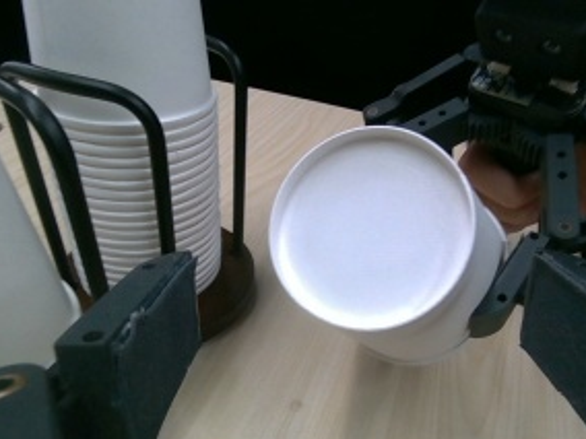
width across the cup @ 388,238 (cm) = 5
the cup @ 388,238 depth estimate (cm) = 11
